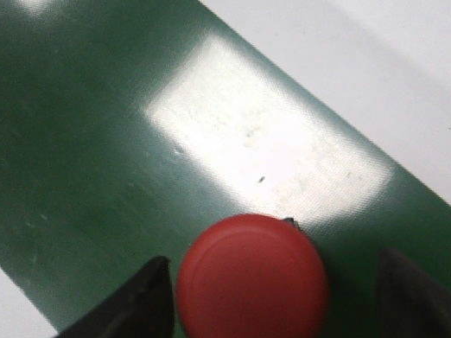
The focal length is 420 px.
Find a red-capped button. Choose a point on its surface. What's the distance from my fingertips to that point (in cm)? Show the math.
Where the fingertips would meet: pixel (281, 286), depth ~ 11.7 cm
Red-capped button: pixel (252, 290), depth ~ 10.6 cm
Forward = object depth - fingertip depth = 10.6 - 11.7 = -1.1 cm
Right of the fingertips ~ -0.7 cm
Down from the fingertips ~ -0.2 cm
Distance = sqrt(forward**2 + right**2 + down**2) = sqrt((-1.1)**2 + (-0.7)**2 + (-0.2)**2) = 1.3 cm
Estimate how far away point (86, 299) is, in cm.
18.1
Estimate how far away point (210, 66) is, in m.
0.196
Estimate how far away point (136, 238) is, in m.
0.184
